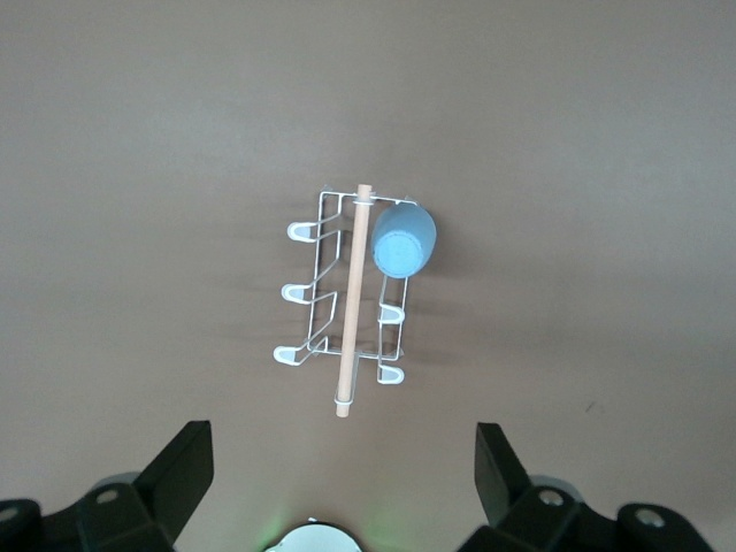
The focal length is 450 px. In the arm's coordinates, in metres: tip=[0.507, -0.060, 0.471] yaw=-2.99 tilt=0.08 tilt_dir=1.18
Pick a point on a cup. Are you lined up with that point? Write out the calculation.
Cup: at (405, 240)
Where the gripper would land: (378, 272)
Offset right in the image ≈ 0.034 m
Offset up in the image ≈ 0.056 m
Image right, in the arm's axes = (cos(yaw), sin(yaw)) = (cos(-2.99), sin(-2.99)) = (-0.989, -0.151)
Image up, in the arm's axes = (-sin(yaw), cos(yaw)) = (0.151, -0.989)
Move = offset right · image right + offset up · image up = 0.034 · (-0.989, -0.151) + 0.056 · (0.151, -0.989) = (-0.025, -0.061) m
Goal = tip + move = (0.507, -0.060) + (-0.025, -0.061) = (0.482, -0.121) m
Distance to move = √((-0.025)² + (-0.061)²) = 0.066 m
Lined up (within 0.02 m)? 0.066 ≥ 0.02, so no
